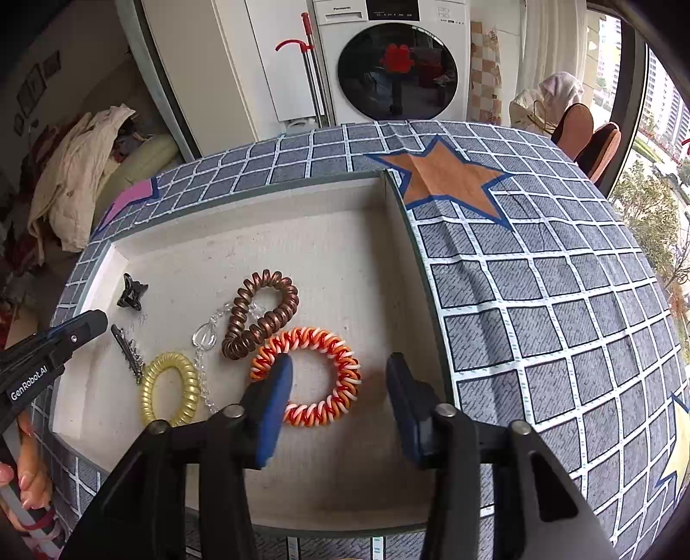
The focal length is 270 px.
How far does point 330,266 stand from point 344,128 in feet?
0.78

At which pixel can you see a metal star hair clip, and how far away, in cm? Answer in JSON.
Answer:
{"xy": [130, 353], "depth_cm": 15.1}

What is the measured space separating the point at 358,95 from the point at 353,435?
3.854 ft

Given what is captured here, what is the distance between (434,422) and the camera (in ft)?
0.23

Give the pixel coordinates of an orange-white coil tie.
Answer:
(341,358)

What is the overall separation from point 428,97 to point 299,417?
1207 mm

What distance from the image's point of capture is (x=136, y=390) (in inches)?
5.62

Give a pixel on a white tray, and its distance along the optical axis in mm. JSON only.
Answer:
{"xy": [259, 207], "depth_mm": 198}

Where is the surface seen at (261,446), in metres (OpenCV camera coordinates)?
(-0.022, 0.044, 0.066)

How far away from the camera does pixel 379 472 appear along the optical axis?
107mm

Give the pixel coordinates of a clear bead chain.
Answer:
(203, 340)

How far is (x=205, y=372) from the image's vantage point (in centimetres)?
14.5

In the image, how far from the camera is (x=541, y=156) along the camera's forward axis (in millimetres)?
236

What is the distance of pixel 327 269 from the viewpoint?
0.578 feet

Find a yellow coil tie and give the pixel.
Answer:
[170, 390]

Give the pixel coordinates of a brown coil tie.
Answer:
(261, 315)

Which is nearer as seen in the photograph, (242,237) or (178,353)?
(178,353)

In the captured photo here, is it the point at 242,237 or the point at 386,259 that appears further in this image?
the point at 242,237

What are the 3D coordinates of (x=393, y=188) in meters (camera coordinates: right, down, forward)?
(0.037, -0.072, 0.166)

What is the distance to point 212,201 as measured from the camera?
0.20 m

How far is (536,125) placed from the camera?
21.14 inches

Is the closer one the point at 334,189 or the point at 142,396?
the point at 142,396

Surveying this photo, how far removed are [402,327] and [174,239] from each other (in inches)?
8.45
